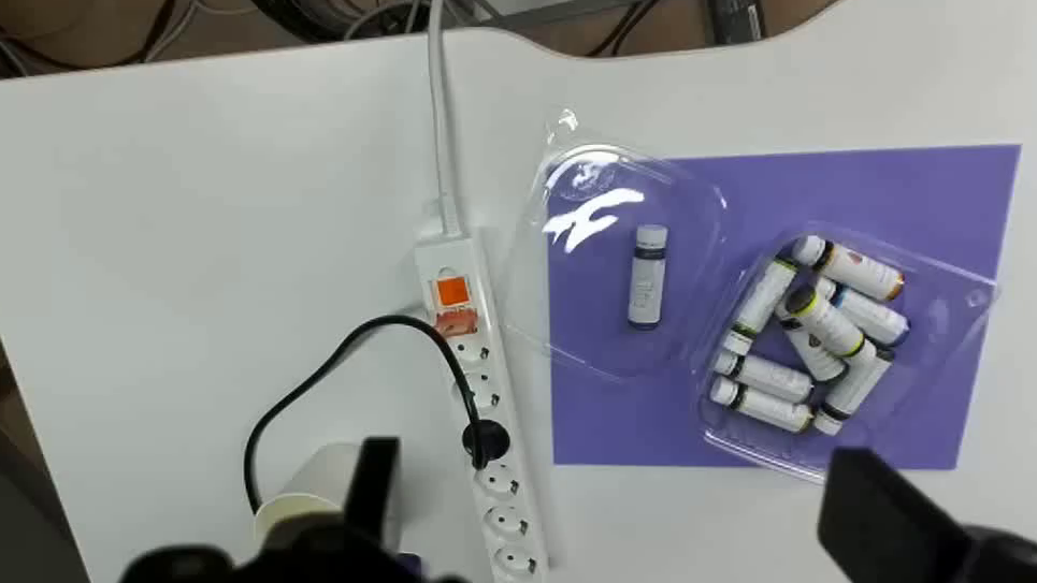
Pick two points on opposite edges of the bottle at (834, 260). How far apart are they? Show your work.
Physical span: about 8.7 cm
Endpoints: (794, 242), (901, 291)
Span in pixels = sqrt((901 - 794)^2 + (291 - 242)^2) = 118 px
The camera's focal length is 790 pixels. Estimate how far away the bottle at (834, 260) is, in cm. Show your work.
Depth = focal length * physical span / span in pixels = 790 * 8.7 / 118 = 58.2 cm
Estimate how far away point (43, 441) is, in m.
0.768
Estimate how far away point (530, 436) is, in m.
0.695
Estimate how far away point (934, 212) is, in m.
0.564
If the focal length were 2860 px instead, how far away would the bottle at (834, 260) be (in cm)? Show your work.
Depth = focal length * physical span / span in pixels = 2860 * 8.7 / 118 = 210.9 cm
